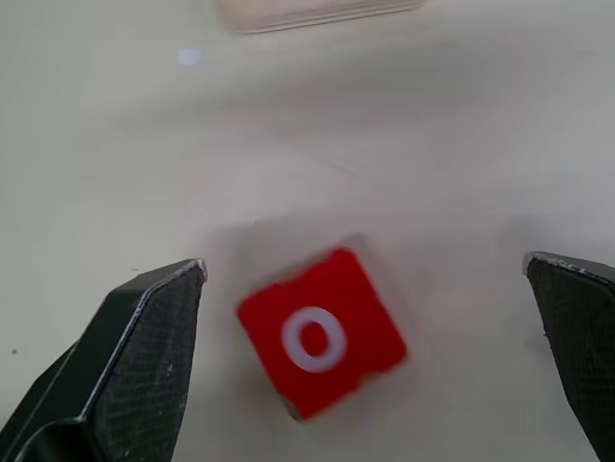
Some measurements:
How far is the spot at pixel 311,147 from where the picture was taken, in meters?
0.117 m
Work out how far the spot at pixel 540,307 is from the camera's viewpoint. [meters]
0.091 m
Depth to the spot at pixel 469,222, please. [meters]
0.112 m
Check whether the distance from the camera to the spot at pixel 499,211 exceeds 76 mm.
yes
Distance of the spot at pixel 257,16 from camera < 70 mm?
no
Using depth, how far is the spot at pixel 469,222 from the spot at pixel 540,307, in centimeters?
2.8 cm
